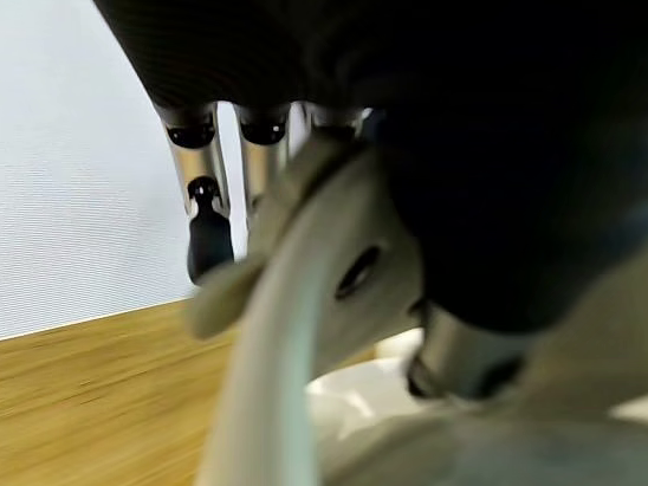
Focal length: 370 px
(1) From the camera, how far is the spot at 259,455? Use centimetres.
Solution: It's about 5.0 centimetres away.
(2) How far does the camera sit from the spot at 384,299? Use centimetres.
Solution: Its depth is about 7.7 centimetres.
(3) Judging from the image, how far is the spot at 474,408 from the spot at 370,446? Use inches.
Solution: Roughly 1.3 inches in a straight line.
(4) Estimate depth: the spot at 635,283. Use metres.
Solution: It's 0.085 metres away.
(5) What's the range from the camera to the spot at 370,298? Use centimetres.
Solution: Looks like 7.5 centimetres.
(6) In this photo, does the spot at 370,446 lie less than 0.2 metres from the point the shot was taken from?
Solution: Yes
